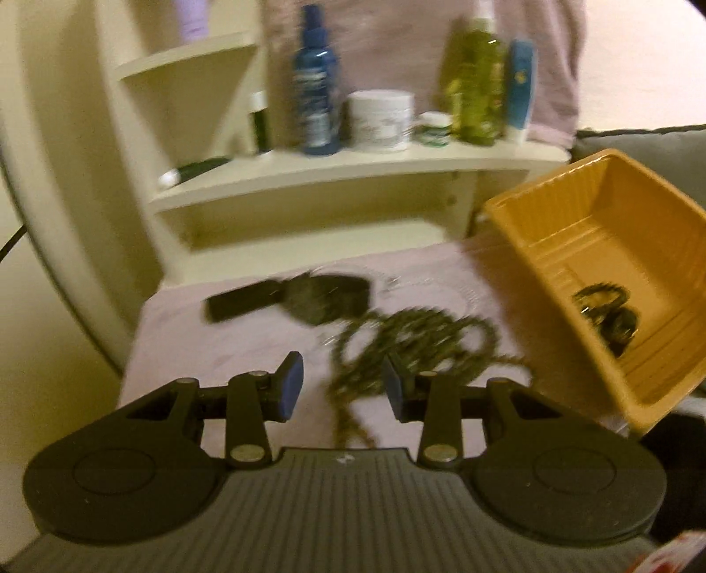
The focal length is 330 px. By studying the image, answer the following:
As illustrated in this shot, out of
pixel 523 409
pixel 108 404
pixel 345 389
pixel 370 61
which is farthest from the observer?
pixel 108 404

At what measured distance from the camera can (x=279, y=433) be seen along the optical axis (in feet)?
0.616

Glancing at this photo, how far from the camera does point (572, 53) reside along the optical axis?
28.6 centimetres

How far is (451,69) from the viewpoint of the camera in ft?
0.979

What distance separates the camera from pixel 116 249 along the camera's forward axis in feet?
1.242

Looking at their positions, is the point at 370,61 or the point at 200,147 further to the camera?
the point at 200,147

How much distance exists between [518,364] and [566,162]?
258 mm

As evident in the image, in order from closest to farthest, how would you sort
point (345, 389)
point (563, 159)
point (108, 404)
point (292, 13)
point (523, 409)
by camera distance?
1. point (523, 409)
2. point (345, 389)
3. point (292, 13)
4. point (563, 159)
5. point (108, 404)

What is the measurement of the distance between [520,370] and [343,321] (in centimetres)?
14.1

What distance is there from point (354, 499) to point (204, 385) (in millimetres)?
202

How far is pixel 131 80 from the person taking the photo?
7.69 inches

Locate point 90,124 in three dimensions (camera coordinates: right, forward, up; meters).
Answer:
(-0.298, 0.268, 0.183)

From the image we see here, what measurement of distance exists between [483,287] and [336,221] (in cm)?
19.0

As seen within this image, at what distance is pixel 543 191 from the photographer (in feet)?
0.977

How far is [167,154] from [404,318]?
285 mm

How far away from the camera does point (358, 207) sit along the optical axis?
40.4cm

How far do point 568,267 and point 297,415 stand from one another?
288 millimetres

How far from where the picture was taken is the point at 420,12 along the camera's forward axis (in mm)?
251

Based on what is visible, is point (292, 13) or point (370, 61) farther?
point (370, 61)

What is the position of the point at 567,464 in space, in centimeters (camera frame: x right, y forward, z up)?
(4.5, 4.8, -3.7)

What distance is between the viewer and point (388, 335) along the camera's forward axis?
23.6 centimetres

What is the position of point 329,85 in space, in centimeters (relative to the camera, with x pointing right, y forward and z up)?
(-1.3, 25.5, 17.1)
